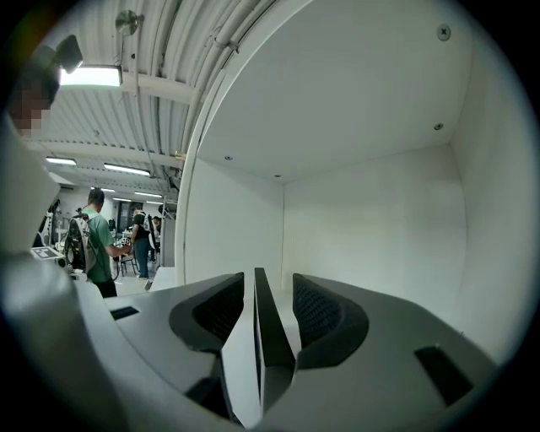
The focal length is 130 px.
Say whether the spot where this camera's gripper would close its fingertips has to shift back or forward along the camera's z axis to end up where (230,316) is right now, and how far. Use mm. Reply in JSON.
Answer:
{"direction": "back", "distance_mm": 40}

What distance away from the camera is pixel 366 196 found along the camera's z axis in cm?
19.8

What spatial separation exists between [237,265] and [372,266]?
26.2 cm

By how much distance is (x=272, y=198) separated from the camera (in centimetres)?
32.7

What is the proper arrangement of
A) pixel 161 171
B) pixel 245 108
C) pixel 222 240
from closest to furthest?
pixel 245 108, pixel 222 240, pixel 161 171

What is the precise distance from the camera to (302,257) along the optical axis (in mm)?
294

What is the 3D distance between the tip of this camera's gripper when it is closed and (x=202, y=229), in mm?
166

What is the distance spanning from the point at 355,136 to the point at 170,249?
318.0cm

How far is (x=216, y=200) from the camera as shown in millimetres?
239

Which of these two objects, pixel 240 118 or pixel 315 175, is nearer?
pixel 240 118

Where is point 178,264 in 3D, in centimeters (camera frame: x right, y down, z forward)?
(-16.3, 9.2, 18.9)

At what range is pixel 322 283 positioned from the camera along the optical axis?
0.247 feet

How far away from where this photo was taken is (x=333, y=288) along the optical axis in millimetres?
67

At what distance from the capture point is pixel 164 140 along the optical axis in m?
1.812

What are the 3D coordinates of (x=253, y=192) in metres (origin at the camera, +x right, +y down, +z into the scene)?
(-0.038, -0.047, 0.293)

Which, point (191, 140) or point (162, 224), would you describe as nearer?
point (191, 140)

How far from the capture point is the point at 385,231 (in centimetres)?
17.1

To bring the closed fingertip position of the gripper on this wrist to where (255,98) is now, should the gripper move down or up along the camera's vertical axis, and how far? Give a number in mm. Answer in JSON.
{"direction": "up", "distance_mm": 173}

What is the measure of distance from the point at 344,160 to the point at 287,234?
0.220 metres

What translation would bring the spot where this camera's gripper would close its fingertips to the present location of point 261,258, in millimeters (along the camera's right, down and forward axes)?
(-14, 57, 189)

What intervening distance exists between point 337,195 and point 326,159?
0.076m

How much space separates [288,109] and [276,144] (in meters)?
0.068

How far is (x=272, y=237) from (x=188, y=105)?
2.006 m

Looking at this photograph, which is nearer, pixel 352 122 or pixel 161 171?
pixel 352 122

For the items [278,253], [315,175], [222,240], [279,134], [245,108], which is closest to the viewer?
[245,108]

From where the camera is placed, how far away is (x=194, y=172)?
8.52 inches

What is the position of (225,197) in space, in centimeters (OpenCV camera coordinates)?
(-9.0, -3.2, 25.2)
